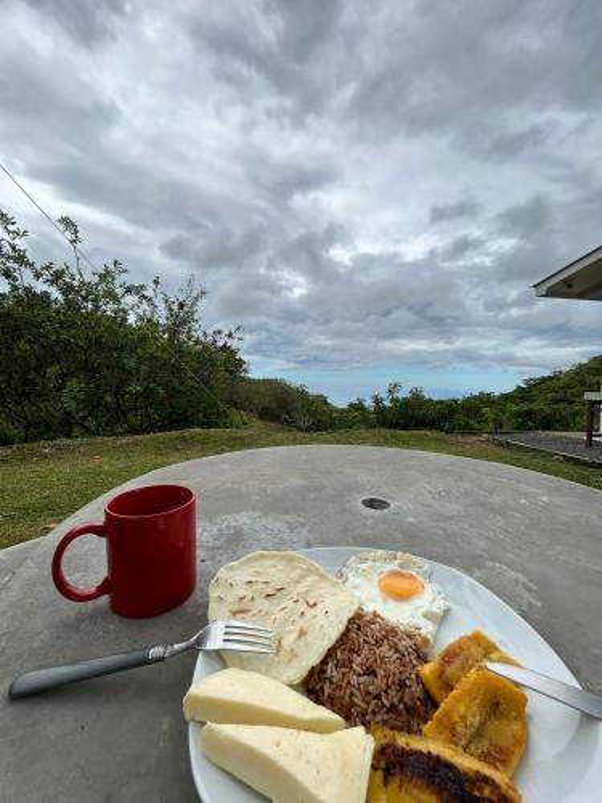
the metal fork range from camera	0.307 meters
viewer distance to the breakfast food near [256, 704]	0.268 meters
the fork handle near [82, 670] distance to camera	0.302 meters
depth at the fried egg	0.391 meters
